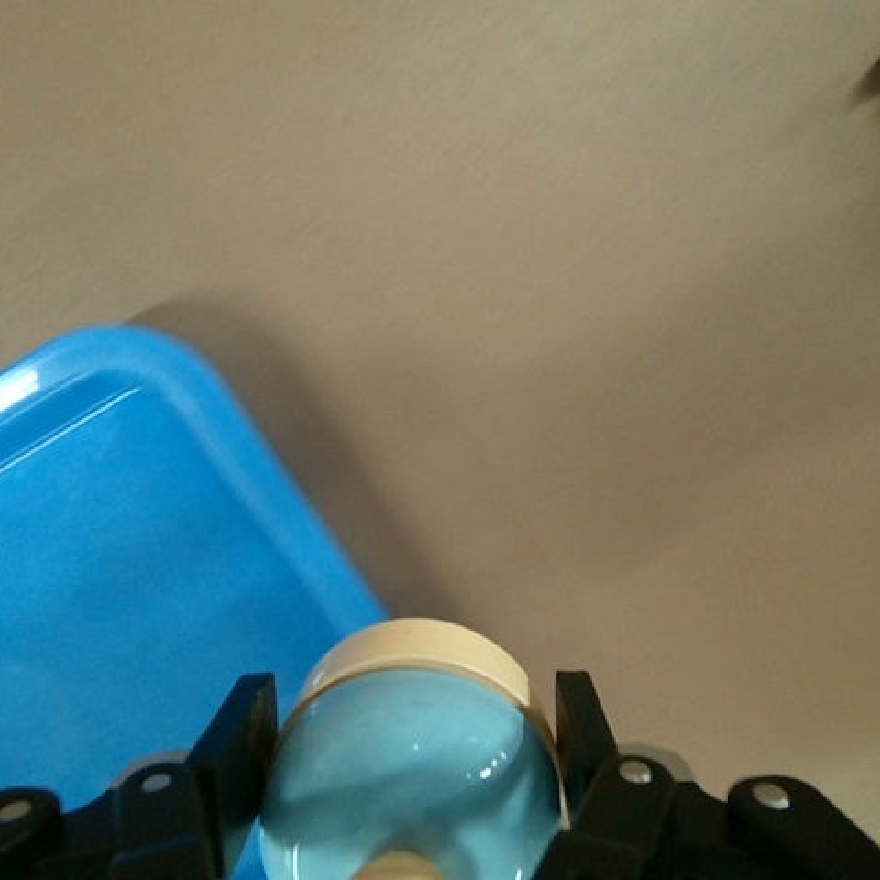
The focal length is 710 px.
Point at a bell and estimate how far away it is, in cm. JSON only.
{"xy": [413, 759], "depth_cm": 12.4}
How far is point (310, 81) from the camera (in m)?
0.226
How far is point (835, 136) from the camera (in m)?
0.250
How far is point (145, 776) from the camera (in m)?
0.112
